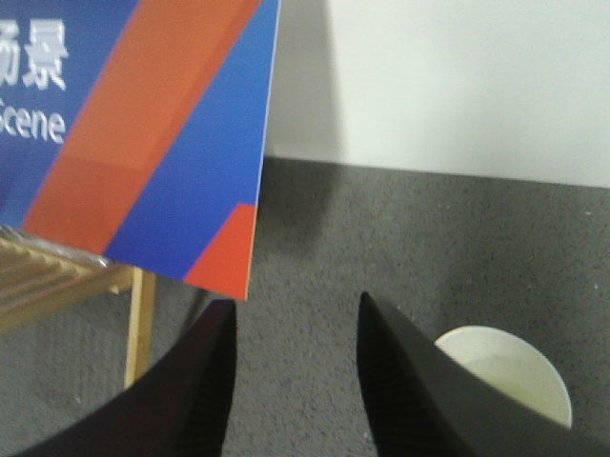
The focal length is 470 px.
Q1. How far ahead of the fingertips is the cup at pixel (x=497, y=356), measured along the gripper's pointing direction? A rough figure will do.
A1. The cup at pixel (x=497, y=356) lies ahead of the gripper tips, along the gripper axis, by 15 cm.

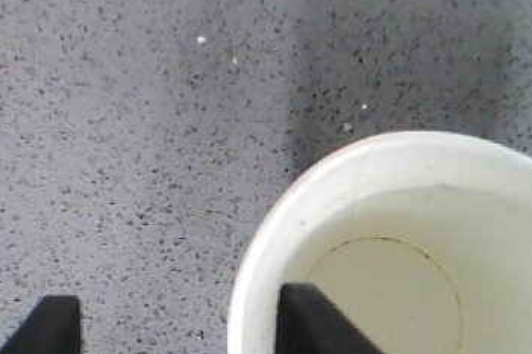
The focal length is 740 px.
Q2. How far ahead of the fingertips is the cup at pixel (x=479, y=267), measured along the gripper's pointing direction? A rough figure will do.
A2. The cup at pixel (x=479, y=267) lies ahead of the gripper tips, along the gripper axis, by 10 cm.

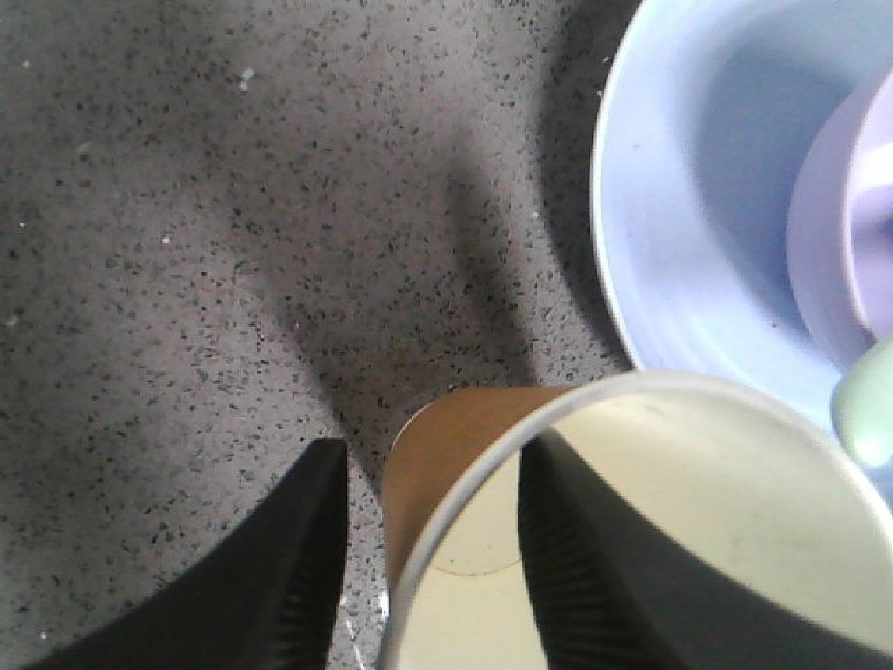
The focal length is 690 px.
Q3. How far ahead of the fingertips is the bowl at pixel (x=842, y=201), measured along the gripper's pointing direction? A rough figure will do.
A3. The bowl at pixel (x=842, y=201) lies ahead of the gripper tips, along the gripper axis, by 9 cm.

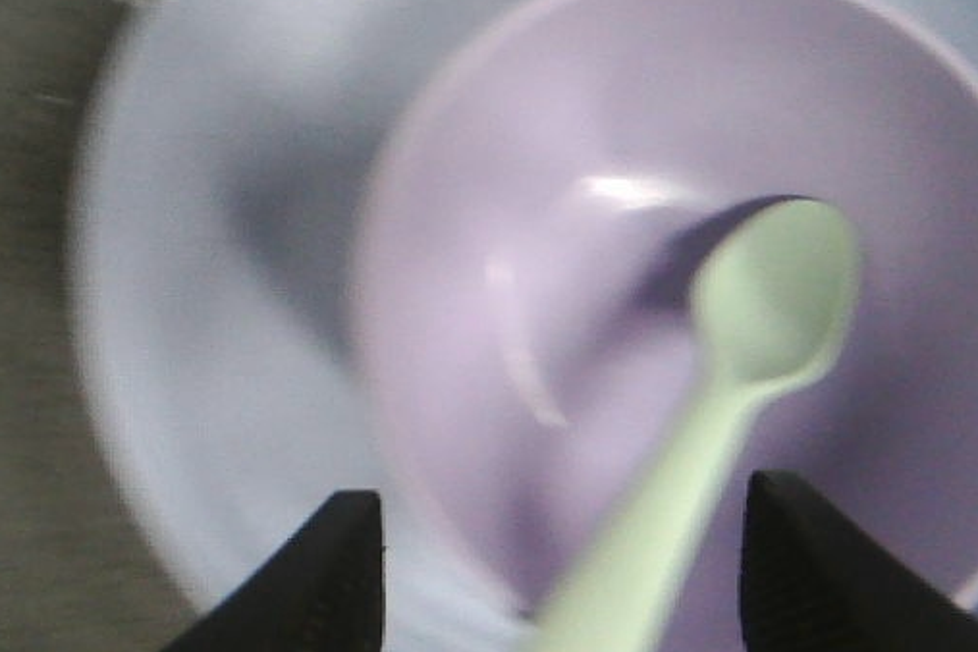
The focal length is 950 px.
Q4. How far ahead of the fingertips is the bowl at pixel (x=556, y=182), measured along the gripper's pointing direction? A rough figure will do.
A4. The bowl at pixel (x=556, y=182) lies ahead of the gripper tips, along the gripper axis, by 12 cm.

